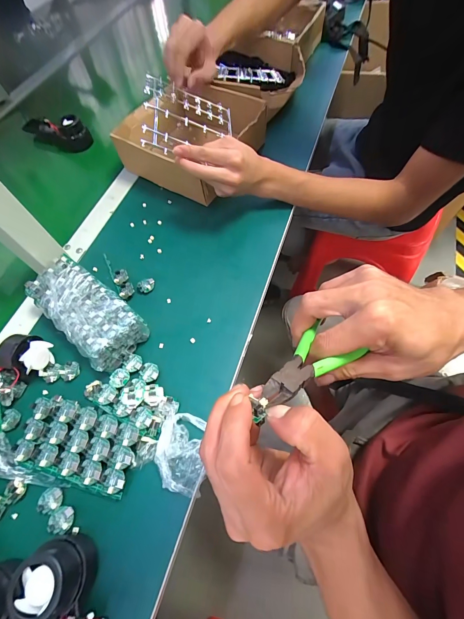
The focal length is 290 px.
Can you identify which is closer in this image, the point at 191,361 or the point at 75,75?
the point at 191,361

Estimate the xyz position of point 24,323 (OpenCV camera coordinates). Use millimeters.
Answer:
(-300, 20, 416)

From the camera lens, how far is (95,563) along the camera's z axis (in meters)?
0.288

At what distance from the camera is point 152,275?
43.4 cm

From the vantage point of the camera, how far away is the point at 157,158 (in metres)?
0.463

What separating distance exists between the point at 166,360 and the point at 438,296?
30.0 cm

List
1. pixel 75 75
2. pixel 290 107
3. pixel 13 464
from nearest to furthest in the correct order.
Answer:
pixel 13 464
pixel 290 107
pixel 75 75

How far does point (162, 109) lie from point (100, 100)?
887 mm

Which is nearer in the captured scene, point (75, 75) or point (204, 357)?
point (204, 357)

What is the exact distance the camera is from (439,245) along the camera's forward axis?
4.055ft

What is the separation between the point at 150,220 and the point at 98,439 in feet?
1.116

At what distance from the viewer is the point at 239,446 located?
0.550ft

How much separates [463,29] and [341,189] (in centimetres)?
36.8

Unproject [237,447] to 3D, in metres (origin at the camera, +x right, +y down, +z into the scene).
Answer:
(0.003, 0.080, 0.167)

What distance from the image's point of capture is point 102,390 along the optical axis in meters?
0.351

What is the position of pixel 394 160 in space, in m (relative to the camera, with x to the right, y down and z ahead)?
(0.393, -0.359, 0.698)

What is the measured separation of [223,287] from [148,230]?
6.48 inches

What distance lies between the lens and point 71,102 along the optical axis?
115.4 centimetres

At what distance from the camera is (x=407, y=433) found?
397 mm

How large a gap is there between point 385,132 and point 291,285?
0.625 meters

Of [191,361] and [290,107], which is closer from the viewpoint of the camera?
[191,361]

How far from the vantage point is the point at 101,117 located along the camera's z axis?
3.837 feet

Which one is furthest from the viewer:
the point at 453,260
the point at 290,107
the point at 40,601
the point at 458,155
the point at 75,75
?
the point at 453,260
